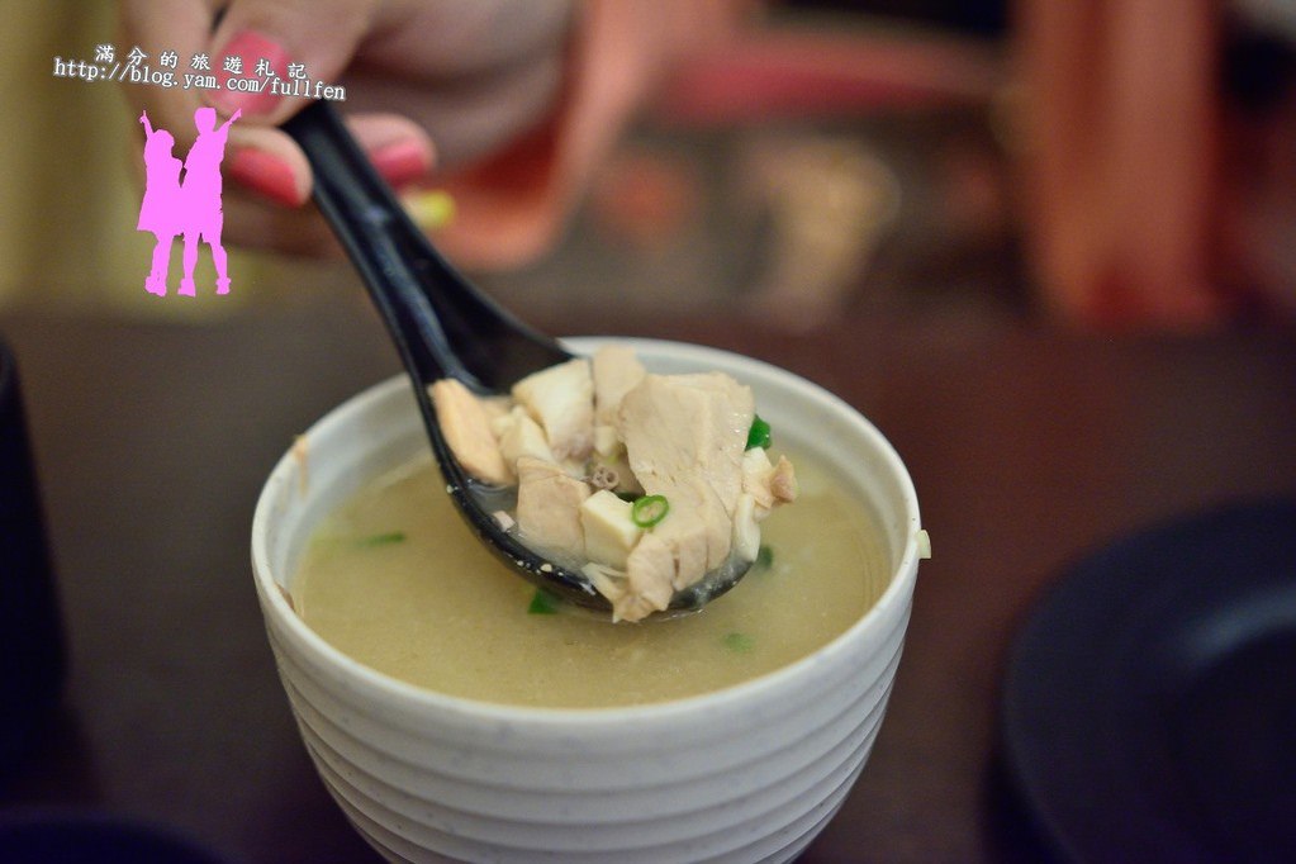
narrower than 4.2 centimeters, the chicken piece at (689, 461)? Answer: Yes
Say how far the black spoon at (447, 338) is from the chicken piece at (689, 461). (Unit: centimetres) Use a full sentence. Answer: The distance of the black spoon at (447, 338) from the chicken piece at (689, 461) is about 6.5 centimeters.
checking depth order, the black spoon at (447, 338) or the bowl rim at (583, 713) nearer the camera? Use a full sentence. Answer: Depth-wise, of the black spoon at (447, 338) and the bowl rim at (583, 713), the nearer is the bowl rim.
Along whichever side is longest, how long is the bowl rim at (583, 713)? (Unit: centimetres) Use a full sentence. Answer: Measured end to end, the bowl rim at (583, 713) is approximately 10.0 centimeters.
For this image, determine the depth of the chicken piece at (689, 461). (Unit: centimetres) Use a full sentence. Answer: In this image, the depth of the chicken piece at (689, 461) is roughly 28.2 centimeters.
